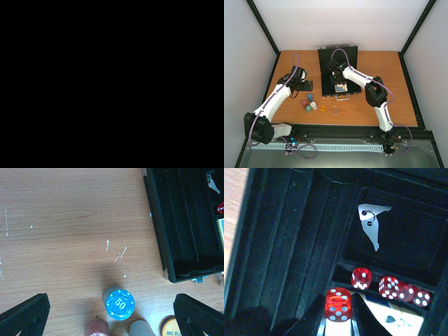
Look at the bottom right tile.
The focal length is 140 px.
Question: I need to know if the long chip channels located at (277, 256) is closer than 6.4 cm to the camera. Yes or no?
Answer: No.

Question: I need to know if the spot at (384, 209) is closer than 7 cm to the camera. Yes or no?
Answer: No.

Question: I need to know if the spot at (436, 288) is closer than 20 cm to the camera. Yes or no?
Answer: Yes.

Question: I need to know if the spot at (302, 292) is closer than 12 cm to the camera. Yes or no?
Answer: No.

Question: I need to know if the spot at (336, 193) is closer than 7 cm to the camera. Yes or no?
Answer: No.

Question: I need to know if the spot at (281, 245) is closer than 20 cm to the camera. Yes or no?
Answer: Yes.

